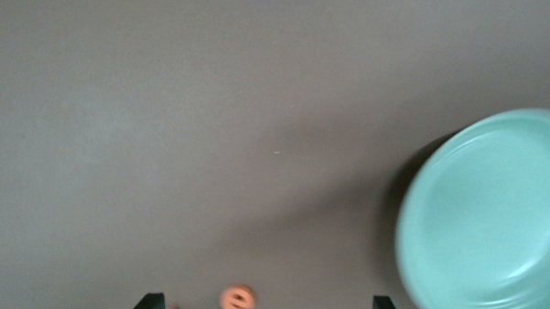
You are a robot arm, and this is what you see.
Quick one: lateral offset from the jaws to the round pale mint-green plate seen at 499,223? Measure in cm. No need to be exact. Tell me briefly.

Maybe 19 centimeters to the right.

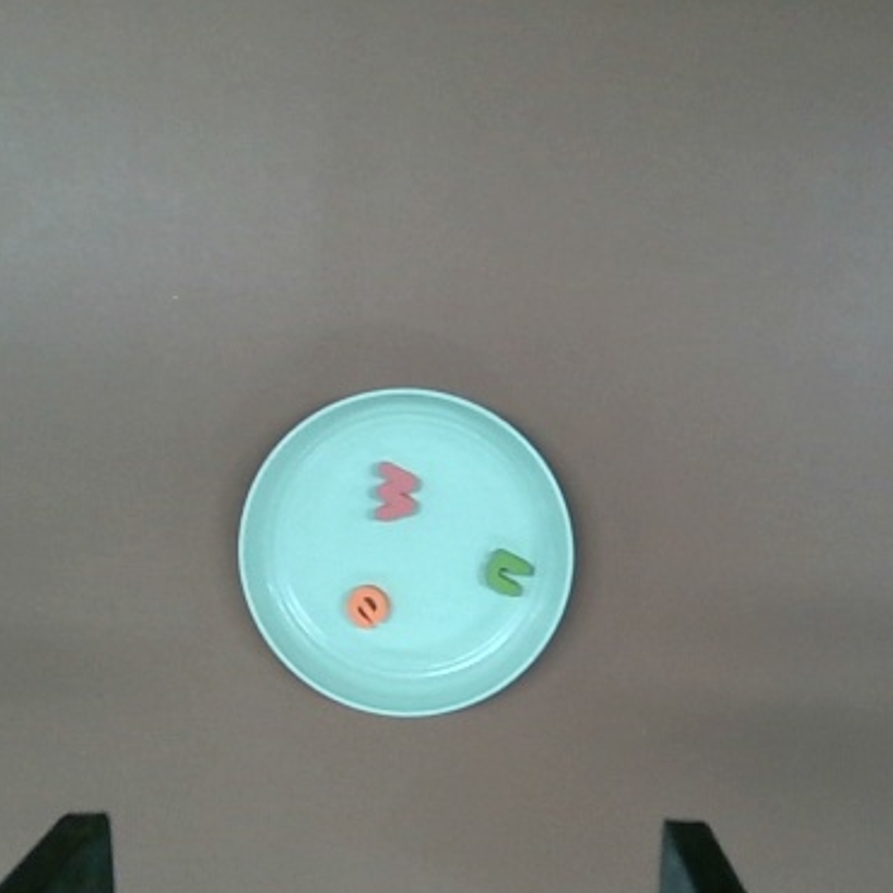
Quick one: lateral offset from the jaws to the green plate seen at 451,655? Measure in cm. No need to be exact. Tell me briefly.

Maybe 1 centimeter to the right.

